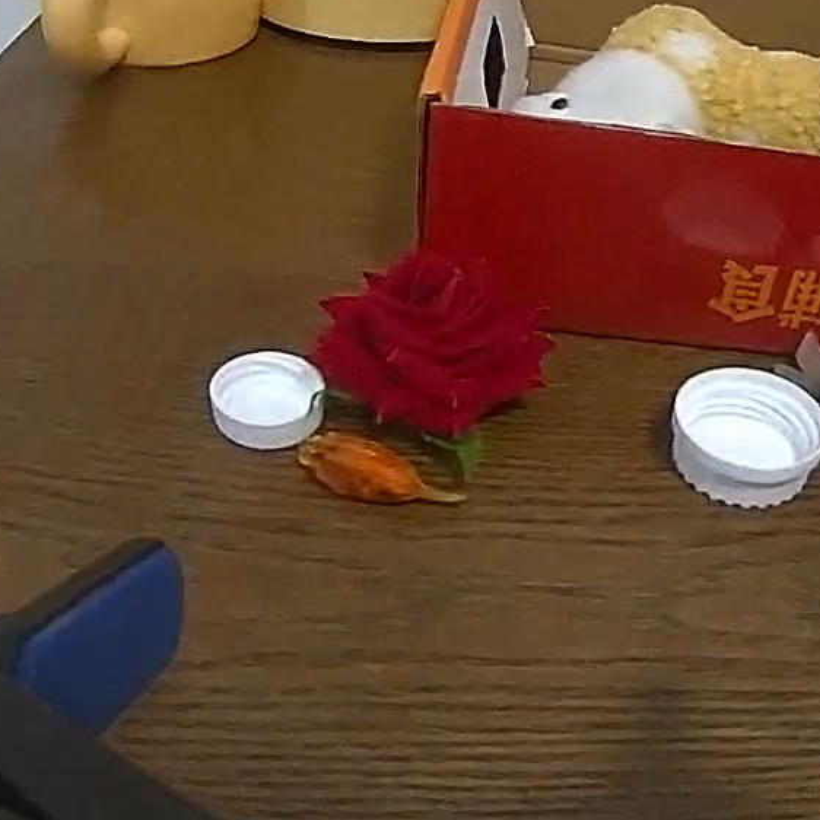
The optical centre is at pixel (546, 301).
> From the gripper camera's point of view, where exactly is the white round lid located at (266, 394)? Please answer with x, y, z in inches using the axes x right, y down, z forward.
(-2.7, 1.2, 10.9)
